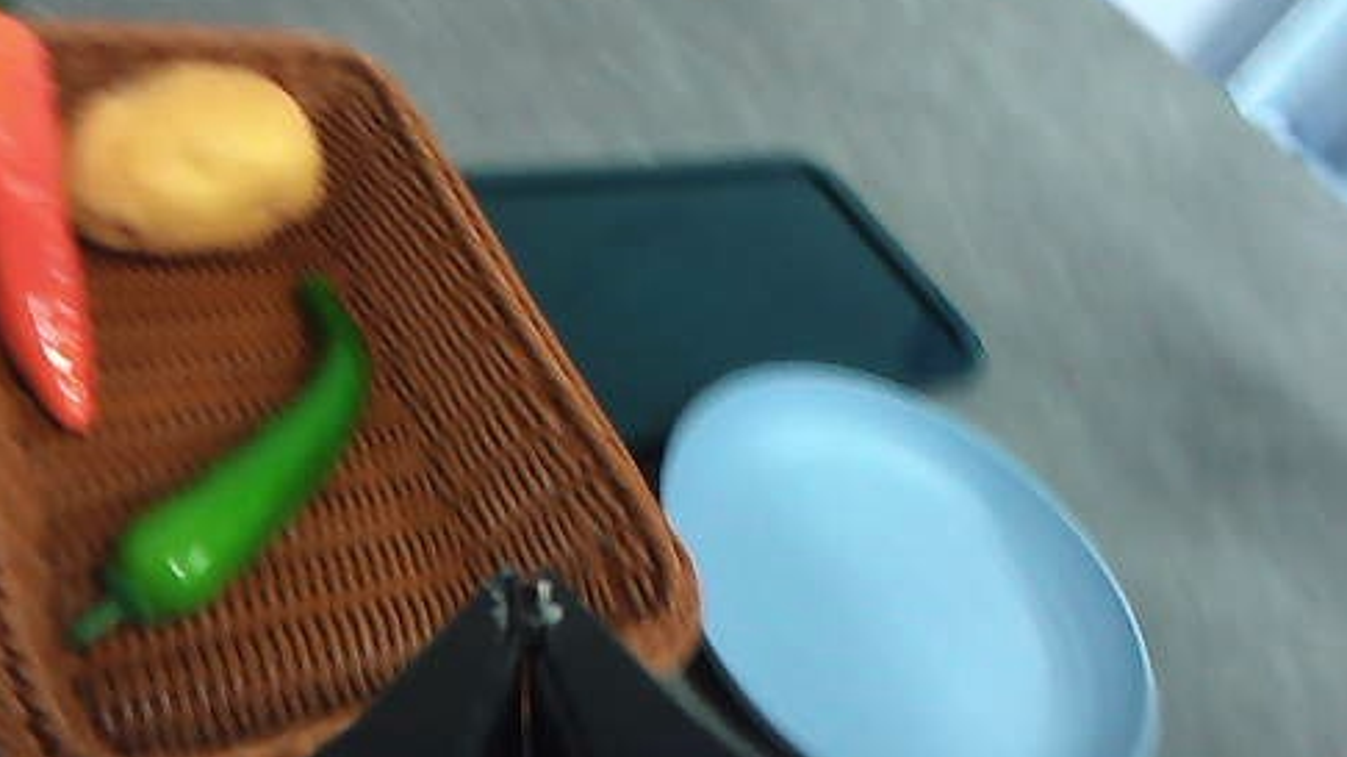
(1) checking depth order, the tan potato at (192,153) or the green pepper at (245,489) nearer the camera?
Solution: The green pepper
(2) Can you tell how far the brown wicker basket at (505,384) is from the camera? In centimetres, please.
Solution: 42.2 centimetres
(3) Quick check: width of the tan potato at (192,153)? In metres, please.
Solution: 0.084 metres
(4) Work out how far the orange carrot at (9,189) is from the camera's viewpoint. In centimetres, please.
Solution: 38.7 centimetres
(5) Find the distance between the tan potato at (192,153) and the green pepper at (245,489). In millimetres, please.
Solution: 123 millimetres
